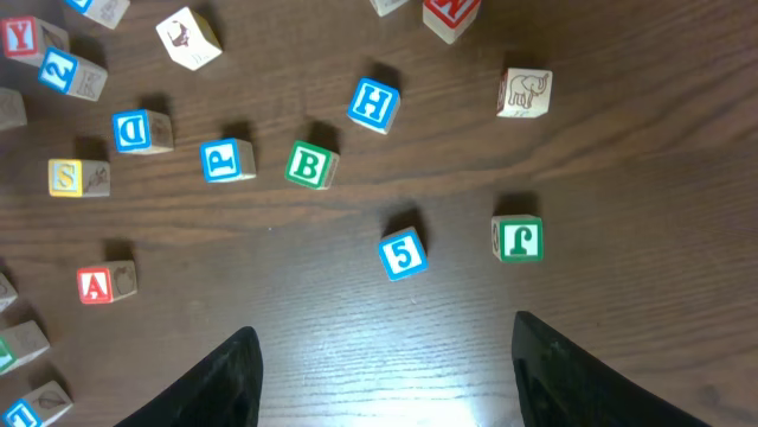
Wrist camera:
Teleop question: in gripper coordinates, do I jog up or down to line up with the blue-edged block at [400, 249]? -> Down.
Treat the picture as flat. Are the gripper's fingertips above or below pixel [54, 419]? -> Above.
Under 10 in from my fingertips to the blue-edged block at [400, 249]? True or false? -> True.
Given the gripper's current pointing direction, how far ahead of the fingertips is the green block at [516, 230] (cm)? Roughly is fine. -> 17 cm.
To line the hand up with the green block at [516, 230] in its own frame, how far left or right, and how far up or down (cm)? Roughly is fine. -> 10 cm right, 6 cm down.
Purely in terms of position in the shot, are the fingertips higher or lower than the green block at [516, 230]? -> Lower.
